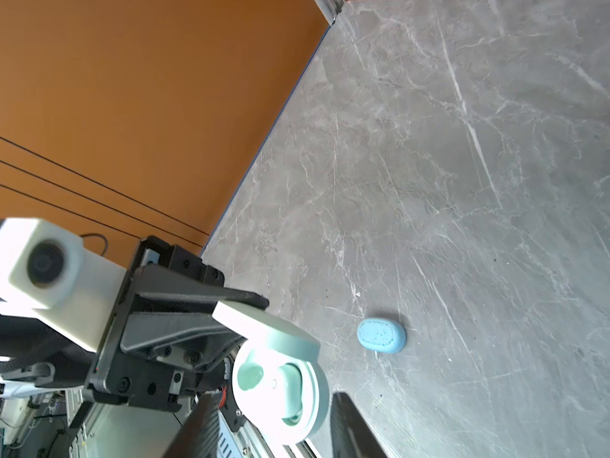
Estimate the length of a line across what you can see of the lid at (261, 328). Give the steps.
Real span ≈ 5.2 cm
Edges: (215, 308), (318, 354)
Span in the image = √((318 - 215)² + (354 - 308)²) = 113 px
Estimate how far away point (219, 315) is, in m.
0.14
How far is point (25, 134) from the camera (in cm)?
52.7
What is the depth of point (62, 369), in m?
0.26
